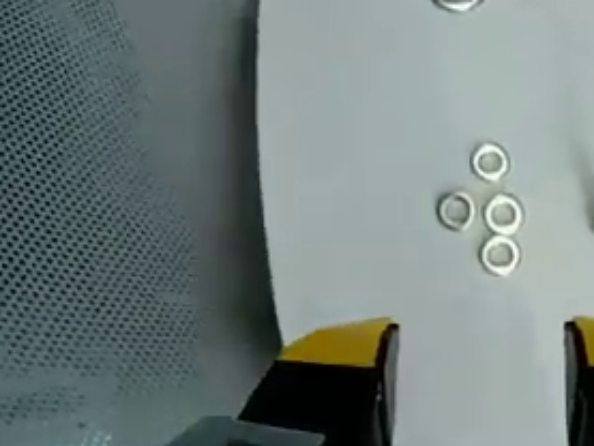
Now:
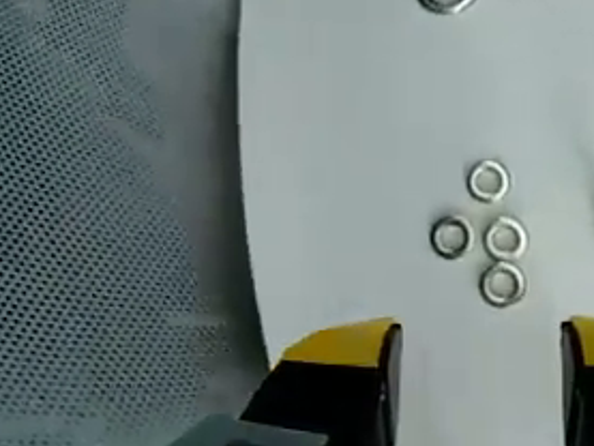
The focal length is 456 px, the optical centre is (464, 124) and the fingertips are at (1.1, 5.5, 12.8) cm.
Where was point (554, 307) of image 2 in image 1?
[546, 280]
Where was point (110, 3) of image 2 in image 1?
out of view
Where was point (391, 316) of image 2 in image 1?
[388, 316]
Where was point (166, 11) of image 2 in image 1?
out of view
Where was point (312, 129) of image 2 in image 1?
[326, 111]
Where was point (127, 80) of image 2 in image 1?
[143, 51]
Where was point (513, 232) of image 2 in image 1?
[510, 209]
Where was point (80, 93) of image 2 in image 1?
[96, 59]
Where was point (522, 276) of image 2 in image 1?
[517, 249]
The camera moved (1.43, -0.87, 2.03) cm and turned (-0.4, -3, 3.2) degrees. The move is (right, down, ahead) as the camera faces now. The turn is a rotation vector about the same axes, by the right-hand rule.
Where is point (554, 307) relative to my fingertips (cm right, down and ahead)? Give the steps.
Same point in image 1: (546, 280)
Lens distortion: too large to triangulate
Depth by eye ≈ 17.7 cm
Right of the camera ≈ 3.8 cm
Down from the camera ≈ 7.7 cm
Offset = (right, down, depth) - fingertips = (3.8, 7.7, 17.7) - (1.1, 5.5, 12.8) = (2.7, 2.2, 4.9) cm
Would closing now pinch that exact spot? no
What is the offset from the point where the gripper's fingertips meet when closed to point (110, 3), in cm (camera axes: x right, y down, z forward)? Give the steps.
Same point in image 1: out of view, so can't triangulate
Depth by eye ≈ 19.6 cm
Right of the camera ≈ -20.3 cm
Down from the camera ≈ -7.0 cm
Offset = (right, down, depth) - fingertips = (-20.3, -7.0, 19.6) - (1.1, 5.5, 12.8) = (-21.4, -12.5, 6.8) cm
Would closing now pinch that exact spot? no
